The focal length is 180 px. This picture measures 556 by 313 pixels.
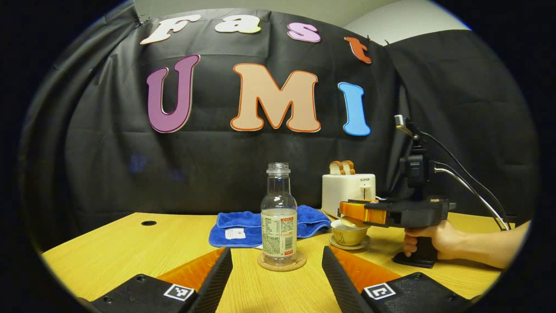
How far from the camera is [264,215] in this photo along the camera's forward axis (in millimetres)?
263

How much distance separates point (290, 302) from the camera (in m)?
0.151

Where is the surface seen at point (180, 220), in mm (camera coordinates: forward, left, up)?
(495, 331, -238)

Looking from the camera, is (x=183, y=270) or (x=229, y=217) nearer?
(x=183, y=270)

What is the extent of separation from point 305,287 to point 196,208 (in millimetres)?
514

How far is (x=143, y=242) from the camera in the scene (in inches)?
11.29

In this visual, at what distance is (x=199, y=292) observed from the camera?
6.3 cm

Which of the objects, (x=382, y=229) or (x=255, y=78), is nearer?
(x=382, y=229)

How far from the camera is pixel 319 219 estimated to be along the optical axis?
435 mm

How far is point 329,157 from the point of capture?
682 millimetres

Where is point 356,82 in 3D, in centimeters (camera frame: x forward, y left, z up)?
(74.9, -38.9, 42.7)

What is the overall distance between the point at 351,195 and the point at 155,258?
1.722ft

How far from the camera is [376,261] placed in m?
0.227

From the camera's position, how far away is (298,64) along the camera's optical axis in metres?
0.660

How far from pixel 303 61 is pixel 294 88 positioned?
0.184 m

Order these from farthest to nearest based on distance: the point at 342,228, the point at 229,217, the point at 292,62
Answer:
the point at 292,62 → the point at 229,217 → the point at 342,228

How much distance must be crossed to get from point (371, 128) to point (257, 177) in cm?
58.1
